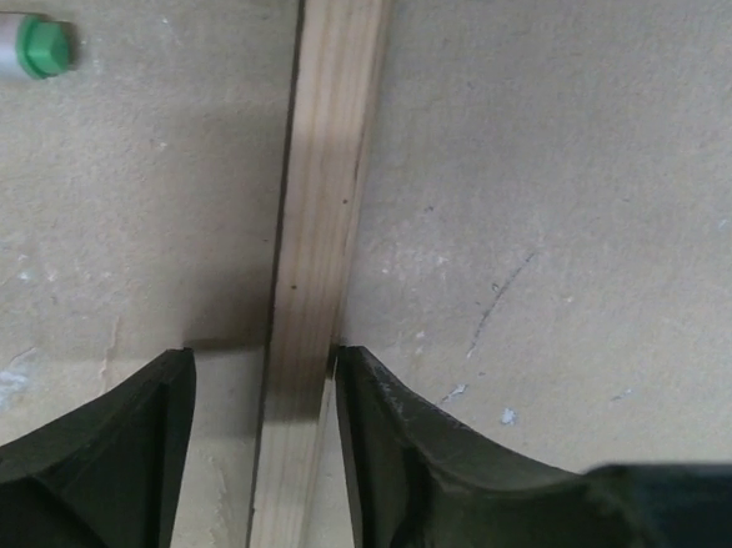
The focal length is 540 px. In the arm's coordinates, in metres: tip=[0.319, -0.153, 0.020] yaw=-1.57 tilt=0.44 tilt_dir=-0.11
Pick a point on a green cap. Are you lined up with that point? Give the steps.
Green cap: pixel (43, 44)
Where the gripper would land: (267, 357)
Error right in the image ~ -0.045 m
Error up in the image ~ 0.080 m
Image right, in the arm's axes = (cos(yaw), sin(yaw)) = (cos(-1.57), sin(-1.57)) = (0.001, -1.000)
Image up, in the arm's axes = (-sin(yaw), cos(yaw)) = (1.000, 0.001)
Move = error right * image right + error up * image up = -0.045 * (0.001, -1.000) + 0.080 * (1.000, 0.001) = (0.080, 0.045) m
New position = tip + move = (0.319, -0.153) + (0.080, 0.045) = (0.399, -0.108) m
Distance to move = sqrt(0.080**2 + 0.045**2) = 0.092 m
Lined up (within 0.02 m)? 0.092 >= 0.02, so no
